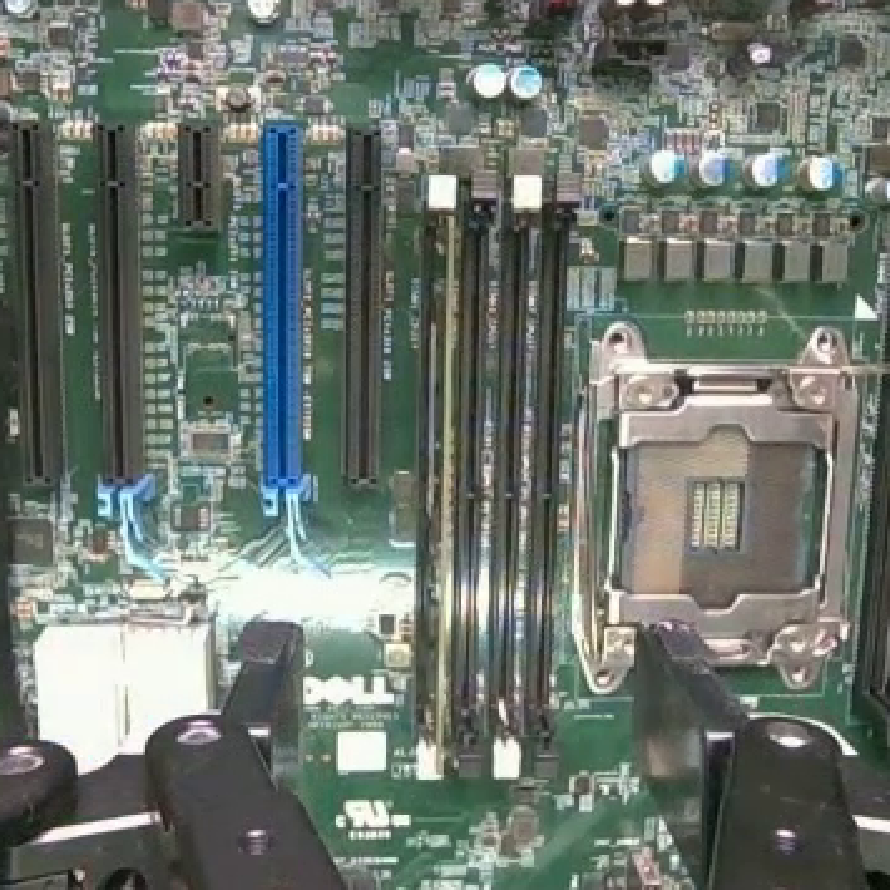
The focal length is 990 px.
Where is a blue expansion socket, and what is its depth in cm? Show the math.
Location: (282, 134)
Edges: (283, 121), (283, 497)
Apparent span = 497 − 121 = 376 px
Actual span ≈ 9.5 cm
Depth = focal length × actual span ÷ apparent span = 990 × 9.5 ÷ 376 = 25.0 cm
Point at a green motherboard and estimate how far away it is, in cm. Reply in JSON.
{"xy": [387, 264], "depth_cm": 25.7}
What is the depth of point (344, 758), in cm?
27.5
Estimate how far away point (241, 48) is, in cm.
24.8
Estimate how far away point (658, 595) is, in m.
0.271
